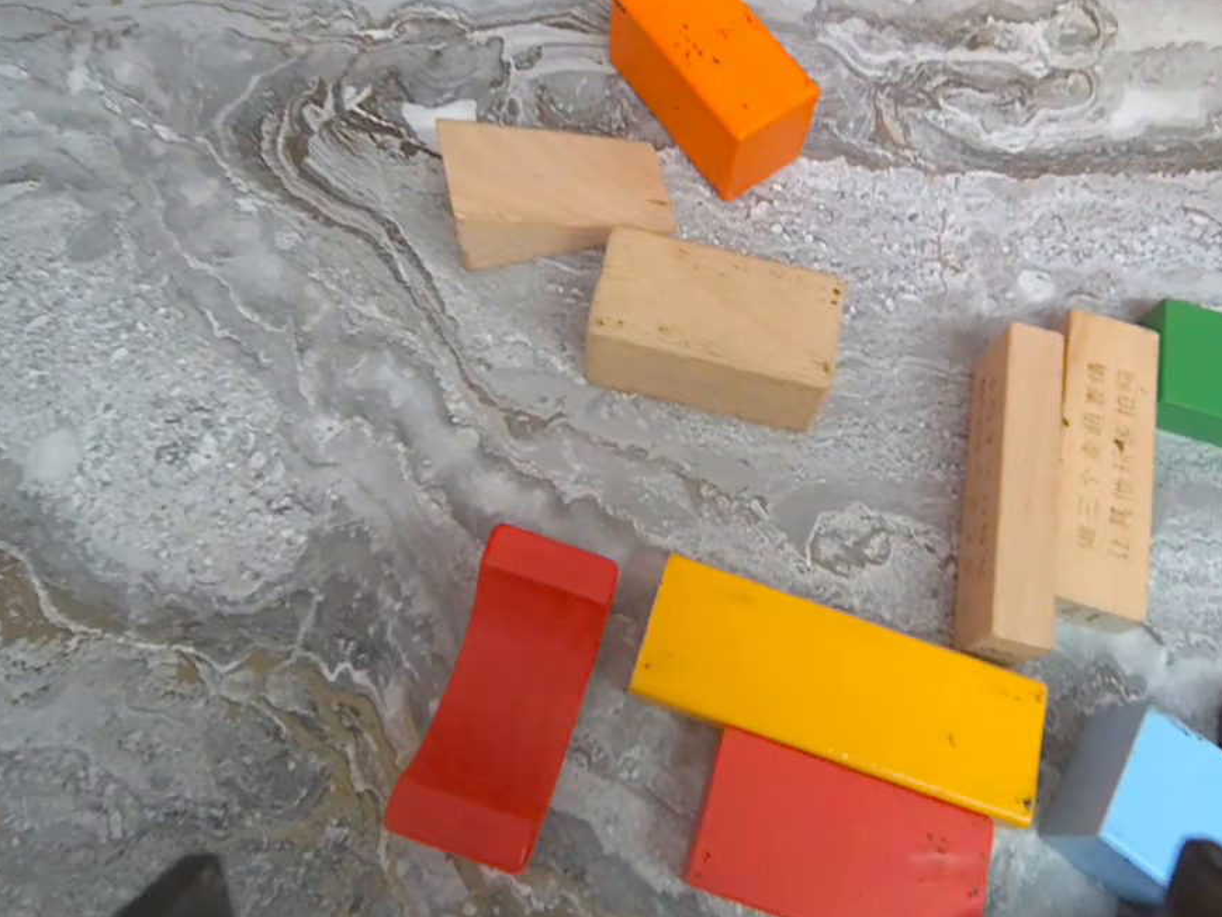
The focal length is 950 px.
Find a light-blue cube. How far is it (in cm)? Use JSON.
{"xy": [1158, 786], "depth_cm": 19.3}
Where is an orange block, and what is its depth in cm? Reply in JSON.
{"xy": [699, 55], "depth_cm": 25.8}
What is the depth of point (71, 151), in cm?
25.8
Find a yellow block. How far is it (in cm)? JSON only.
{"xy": [755, 658], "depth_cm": 20.9}
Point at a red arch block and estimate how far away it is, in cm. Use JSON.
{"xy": [474, 793], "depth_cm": 18.4}
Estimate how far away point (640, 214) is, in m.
0.263
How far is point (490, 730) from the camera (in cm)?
19.9
